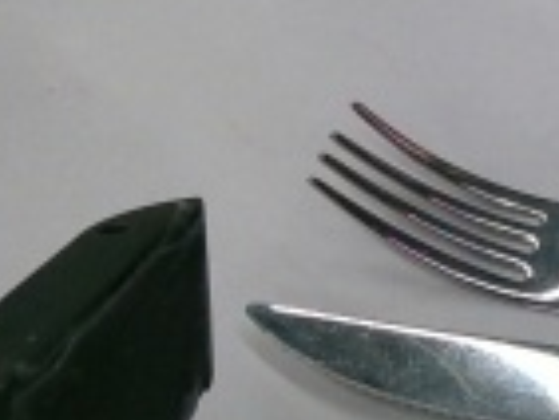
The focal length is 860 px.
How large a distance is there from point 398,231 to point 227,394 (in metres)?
0.04

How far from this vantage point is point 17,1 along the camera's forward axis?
0.766 feet

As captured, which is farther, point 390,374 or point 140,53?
point 140,53

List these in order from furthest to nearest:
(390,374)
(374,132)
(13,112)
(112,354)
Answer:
(13,112)
(374,132)
(390,374)
(112,354)

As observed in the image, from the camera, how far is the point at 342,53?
199 mm

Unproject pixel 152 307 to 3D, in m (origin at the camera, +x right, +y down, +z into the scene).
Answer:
(-0.011, 0.009, 0.082)

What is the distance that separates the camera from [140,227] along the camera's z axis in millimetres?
88

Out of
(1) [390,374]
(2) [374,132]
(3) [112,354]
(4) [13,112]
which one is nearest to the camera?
(3) [112,354]

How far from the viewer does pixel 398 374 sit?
0.14 metres

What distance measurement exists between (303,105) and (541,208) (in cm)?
5.9

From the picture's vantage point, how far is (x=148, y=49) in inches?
8.36

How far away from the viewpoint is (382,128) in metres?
0.18

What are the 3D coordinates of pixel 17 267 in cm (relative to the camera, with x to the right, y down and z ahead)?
(-4.8, 1.1, 17.9)

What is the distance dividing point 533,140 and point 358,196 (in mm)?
38

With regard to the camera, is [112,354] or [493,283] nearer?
[112,354]

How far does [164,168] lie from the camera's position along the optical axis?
0.19m

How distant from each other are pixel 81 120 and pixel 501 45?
0.310 ft

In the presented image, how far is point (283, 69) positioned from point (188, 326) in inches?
4.74

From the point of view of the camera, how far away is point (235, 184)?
0.593 feet

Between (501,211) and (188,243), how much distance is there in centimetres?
8.9

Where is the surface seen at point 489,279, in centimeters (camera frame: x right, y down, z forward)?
(3.8, 1.3, 15.3)

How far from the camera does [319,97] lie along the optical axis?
19.1 cm

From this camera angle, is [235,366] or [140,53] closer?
[235,366]
